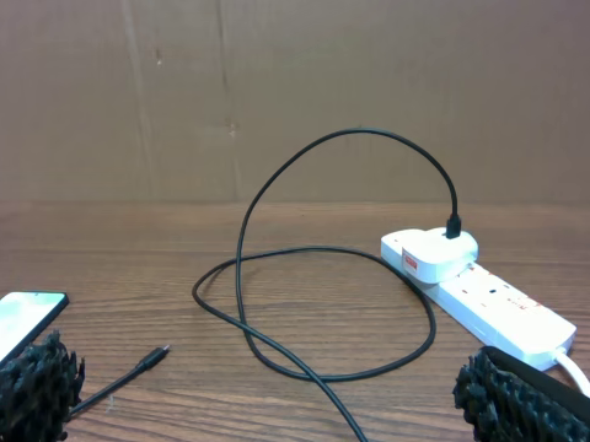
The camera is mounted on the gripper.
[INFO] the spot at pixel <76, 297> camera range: 43 centimetres
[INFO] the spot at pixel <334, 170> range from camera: 61 centimetres
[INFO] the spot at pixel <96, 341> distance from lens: 37 centimetres
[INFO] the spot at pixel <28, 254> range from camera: 52 centimetres
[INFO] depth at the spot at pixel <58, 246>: 54 centimetres
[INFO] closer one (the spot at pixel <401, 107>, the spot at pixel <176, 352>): the spot at pixel <176, 352>
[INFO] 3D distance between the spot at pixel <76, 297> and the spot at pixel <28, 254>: 15 centimetres
